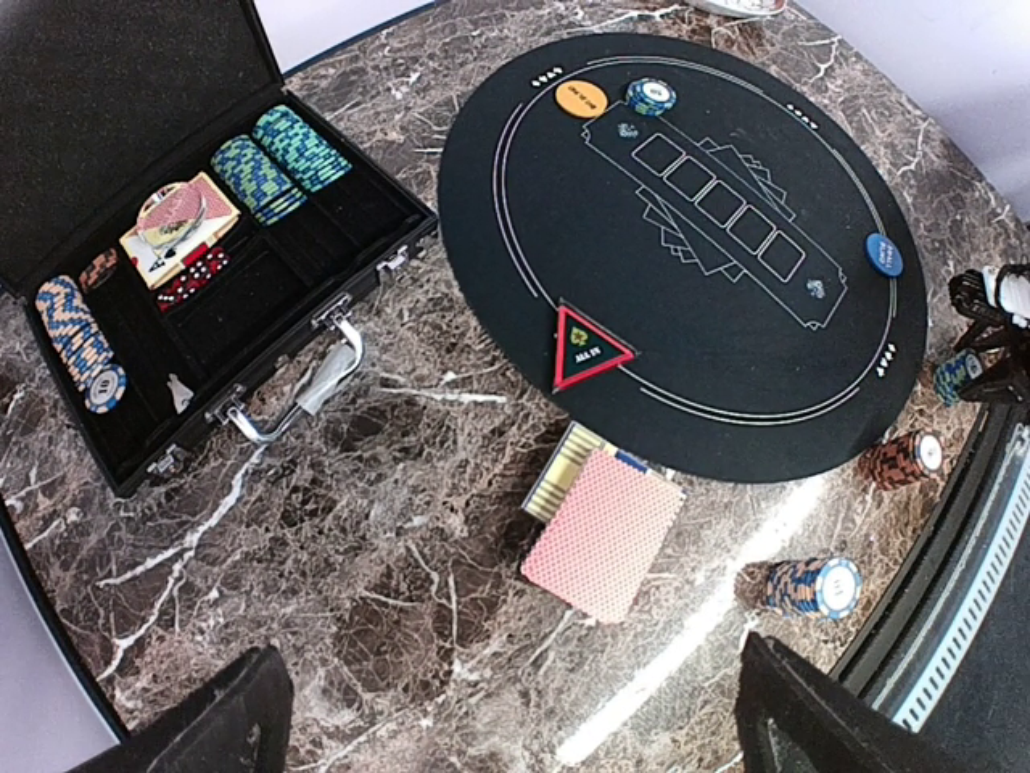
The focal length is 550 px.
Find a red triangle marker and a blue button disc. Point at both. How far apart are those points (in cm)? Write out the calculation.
Red triangle marker: pixel (591, 353), depth: about 38.3 cm
Blue button disc: pixel (885, 256), depth: about 44.0 cm
Offset across the image: about 33.1 cm
Depth offset = 44.0 - 38.3 = 5.7 cm
Total distance = sqrt(offset across the image^2 + depth offset^2) = sqrt(33.1^2 + 5.7^2) = 33.6 cm
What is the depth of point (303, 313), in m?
0.349
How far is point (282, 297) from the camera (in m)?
0.369
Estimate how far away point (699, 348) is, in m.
0.395
